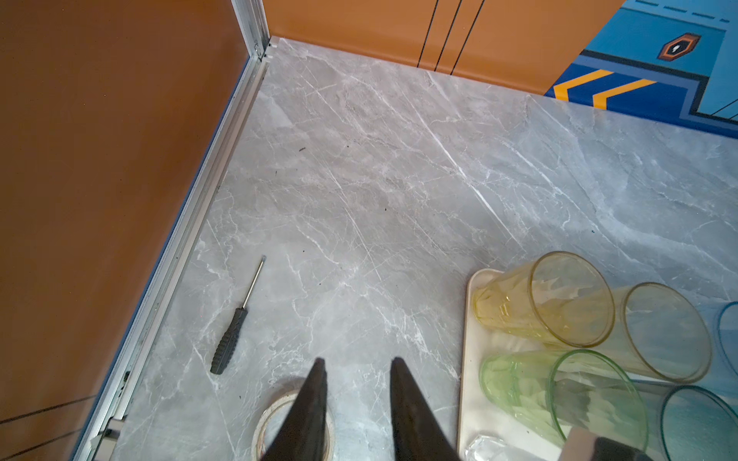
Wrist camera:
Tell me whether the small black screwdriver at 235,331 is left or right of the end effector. left
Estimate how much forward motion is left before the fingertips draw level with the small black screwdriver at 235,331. 0.180 m
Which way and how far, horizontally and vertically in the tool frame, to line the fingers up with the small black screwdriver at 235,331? 0.156 m left, 0.174 m down
